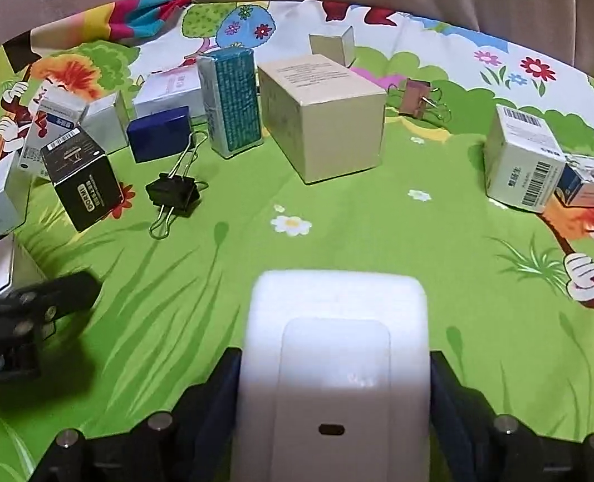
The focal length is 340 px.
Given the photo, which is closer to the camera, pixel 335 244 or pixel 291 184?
pixel 335 244

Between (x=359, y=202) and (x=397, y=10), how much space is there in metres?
0.333

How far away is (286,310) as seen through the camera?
4.33 inches

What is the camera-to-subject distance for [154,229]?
183 mm

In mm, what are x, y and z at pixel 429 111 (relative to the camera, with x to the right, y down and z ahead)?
(112, -115, 267)

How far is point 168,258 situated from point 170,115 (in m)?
0.123

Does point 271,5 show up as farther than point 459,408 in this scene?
Yes

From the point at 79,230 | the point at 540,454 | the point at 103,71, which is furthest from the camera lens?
the point at 103,71

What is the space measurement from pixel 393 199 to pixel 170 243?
0.124 meters

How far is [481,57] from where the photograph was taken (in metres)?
0.305

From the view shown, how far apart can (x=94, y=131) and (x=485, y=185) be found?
0.296m

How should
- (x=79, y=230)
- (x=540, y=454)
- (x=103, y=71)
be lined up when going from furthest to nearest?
(x=103, y=71) > (x=79, y=230) > (x=540, y=454)

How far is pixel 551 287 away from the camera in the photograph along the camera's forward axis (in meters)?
0.135

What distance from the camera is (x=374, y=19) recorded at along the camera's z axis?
35.7 cm

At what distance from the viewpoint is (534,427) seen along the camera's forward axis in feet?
0.303

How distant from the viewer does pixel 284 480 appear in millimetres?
81

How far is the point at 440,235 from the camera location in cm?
16.4

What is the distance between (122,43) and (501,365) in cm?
59.9

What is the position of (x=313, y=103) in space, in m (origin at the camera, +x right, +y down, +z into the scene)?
(0.007, -0.070, 0.164)

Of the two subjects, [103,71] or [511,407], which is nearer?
[511,407]

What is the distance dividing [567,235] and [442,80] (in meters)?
0.223

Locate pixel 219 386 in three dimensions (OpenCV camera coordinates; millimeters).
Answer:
(-23, 42, 92)

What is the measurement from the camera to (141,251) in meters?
0.172
